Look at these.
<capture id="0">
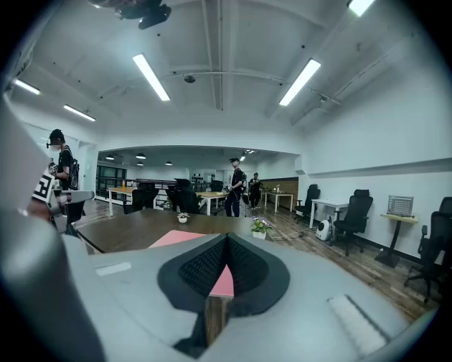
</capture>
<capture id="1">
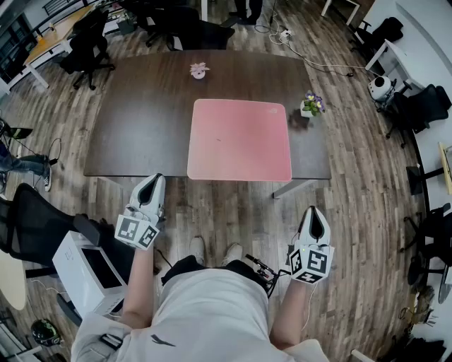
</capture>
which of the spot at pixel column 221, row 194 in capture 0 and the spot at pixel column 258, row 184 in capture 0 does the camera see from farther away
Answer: the spot at pixel column 258, row 184 in capture 0
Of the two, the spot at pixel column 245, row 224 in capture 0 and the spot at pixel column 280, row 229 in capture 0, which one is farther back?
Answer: the spot at pixel column 280, row 229 in capture 0
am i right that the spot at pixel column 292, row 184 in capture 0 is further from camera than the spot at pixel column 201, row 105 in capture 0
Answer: yep
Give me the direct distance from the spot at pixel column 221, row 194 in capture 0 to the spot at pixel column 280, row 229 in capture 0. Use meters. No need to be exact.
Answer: ~1.7 metres
